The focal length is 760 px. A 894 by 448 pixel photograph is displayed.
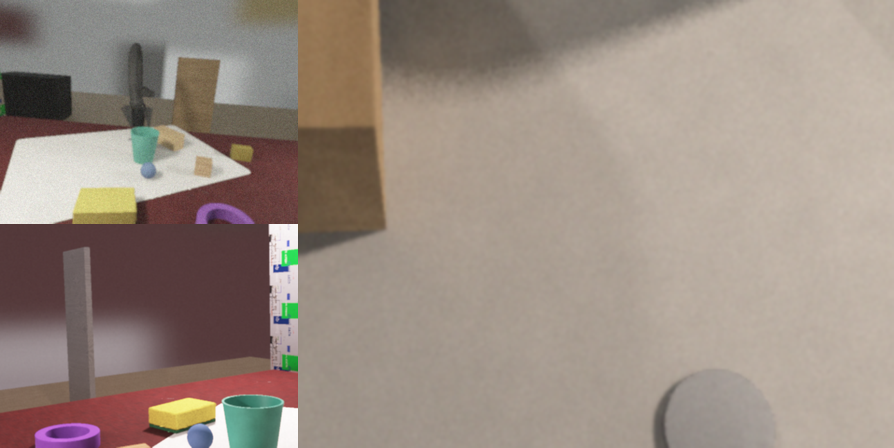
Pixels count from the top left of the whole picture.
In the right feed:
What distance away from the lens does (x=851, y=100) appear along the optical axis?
19.8cm

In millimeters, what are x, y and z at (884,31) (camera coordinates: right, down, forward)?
(75, -50, 207)

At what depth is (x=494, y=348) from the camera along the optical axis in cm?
15.9

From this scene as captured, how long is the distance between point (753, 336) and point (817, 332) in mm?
16

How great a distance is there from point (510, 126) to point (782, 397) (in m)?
0.086

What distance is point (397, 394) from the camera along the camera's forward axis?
0.151 m

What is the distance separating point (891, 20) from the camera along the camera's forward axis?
0.208m

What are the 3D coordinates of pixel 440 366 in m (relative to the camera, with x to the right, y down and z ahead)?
(-0.032, 0.030, 0.155)

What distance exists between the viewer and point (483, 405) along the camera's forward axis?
155mm

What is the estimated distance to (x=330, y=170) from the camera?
125 millimetres

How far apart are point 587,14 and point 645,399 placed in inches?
3.66

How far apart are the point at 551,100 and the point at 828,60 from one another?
0.244 feet

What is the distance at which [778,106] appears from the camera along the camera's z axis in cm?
19.3

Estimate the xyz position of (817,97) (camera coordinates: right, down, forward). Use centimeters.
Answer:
(5.6, -3.2, 19.6)

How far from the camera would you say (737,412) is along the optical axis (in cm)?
16.5

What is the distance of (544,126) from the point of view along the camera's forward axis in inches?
6.94
